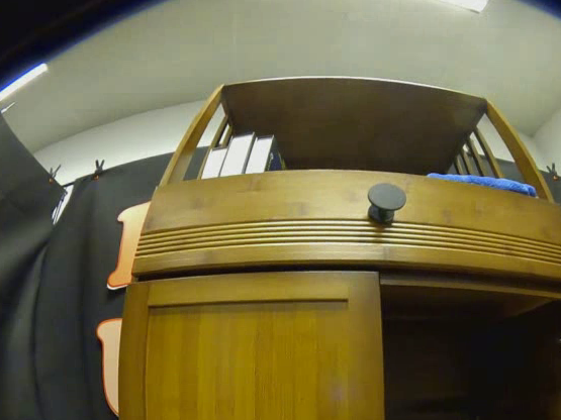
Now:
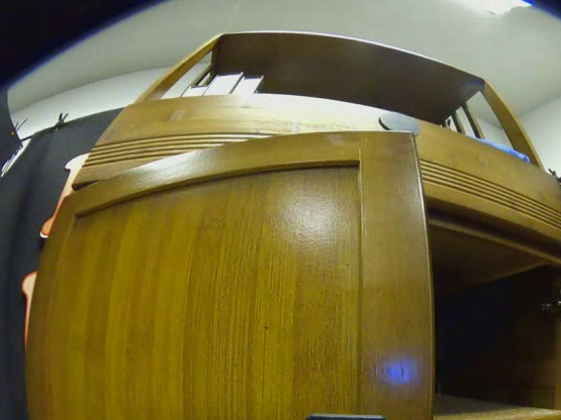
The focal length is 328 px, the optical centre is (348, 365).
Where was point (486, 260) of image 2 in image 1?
[499, 302]
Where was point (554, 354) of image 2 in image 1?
out of view
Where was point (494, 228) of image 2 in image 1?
[493, 278]
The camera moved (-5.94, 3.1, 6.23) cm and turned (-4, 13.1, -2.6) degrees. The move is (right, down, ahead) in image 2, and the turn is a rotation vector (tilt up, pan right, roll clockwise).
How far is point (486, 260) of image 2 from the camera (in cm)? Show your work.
In image 1: (499, 302)
Lens distortion: too large to triangulate
Depth ≈ 35.9 cm
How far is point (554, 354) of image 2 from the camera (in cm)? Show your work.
In image 1: out of view, so can't triangulate
Depth ≈ 34.4 cm
